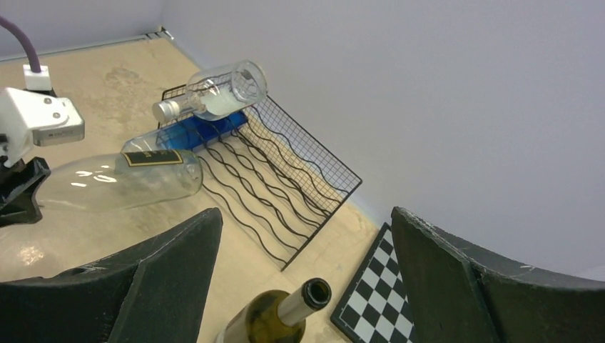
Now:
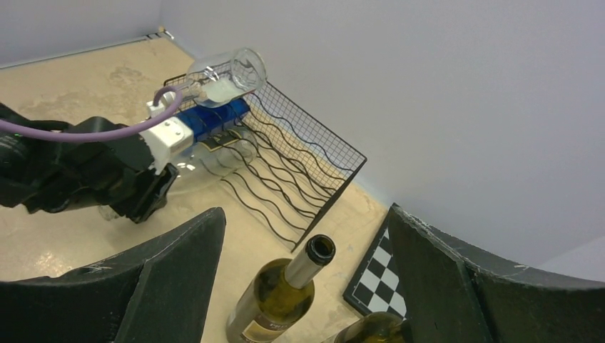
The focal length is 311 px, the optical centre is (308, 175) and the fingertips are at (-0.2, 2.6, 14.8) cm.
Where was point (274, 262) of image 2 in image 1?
[266, 293]
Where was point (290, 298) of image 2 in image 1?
[281, 334]
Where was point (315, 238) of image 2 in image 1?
[312, 281]
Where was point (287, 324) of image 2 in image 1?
out of view
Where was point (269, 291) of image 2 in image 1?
[260, 324]
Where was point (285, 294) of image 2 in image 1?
[277, 329]
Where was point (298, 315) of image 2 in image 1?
out of view
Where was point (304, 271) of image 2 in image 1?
[298, 312]
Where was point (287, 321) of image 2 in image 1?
out of view
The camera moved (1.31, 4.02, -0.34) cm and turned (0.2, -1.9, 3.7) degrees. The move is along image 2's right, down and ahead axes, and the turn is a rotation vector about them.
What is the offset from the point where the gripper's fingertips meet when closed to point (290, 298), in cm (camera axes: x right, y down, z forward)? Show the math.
In image 1: (281, 334)
Lens distortion: small
Corrected for the turn = (281, 334) rotated by (-0.2, 1.9, -3.7) degrees = (302, 336)
Parallax in y = 336 − 298 = 38 px
Pixels from centre = 336 − 175 = 161 px
Depth = (focal length × move down − pixels from centre × move ahead) ÷ parallax = (311 × 4.02 − 161 × (-0.34)) ÷ 38 = (1250.22 − (-54.74)) ÷ 38 = 1304.96 ÷ 38 = 34.3 cm
Right of the camera = (x − centre x) × depth ÷ focal length = (290 − 308) × 34.3 ÷ 311 = -2.0 cm
Down from the camera = (y − centre y) × depth ÷ focal length = (298 − 175) × 34.3 ÷ 311 = 13.6 cm
Offset = (right, down, depth) − fingertips = (-2.0, 13.6, 34.3) − (-0.2, 2.6, 14.8) = (-1.8, 11.0, 19.5) cm
Would closing now pinch that exact spot? no
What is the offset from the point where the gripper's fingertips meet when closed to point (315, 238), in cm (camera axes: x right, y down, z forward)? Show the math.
In image 1: (312, 281)
Lens distortion: small
Corrected for the turn = (312, 281) rotated by (-0.2, 1.9, -3.7) degrees = (329, 282)
Parallax in y = 282 − 238 = 44 px
Pixels from centre = 282 − 175 = 107 px
Depth = (focal length × move down − pixels from centre × move ahead) ÷ parallax = (311 × 4.02 − 107 × (-0.34)) ÷ 44 = (1250.22 − (-36.38)) ÷ 44 = 1286.6 ÷ 44 = 29.2 cm
Right of the camera = (x − centre x) × depth ÷ focal length = (315 − 308) × 29.2 ÷ 311 = 0.7 cm
Down from the camera = (y − centre y) × depth ÷ focal length = (238 − 175) × 29.2 ÷ 311 = 5.9 cm
Offset = (right, down, depth) − fingertips = (0.7, 5.9, 29.2) − (-0.2, 2.6, 14.8) = (0.9, 3.3, 14.4) cm
Would closing now pinch that exact spot? no
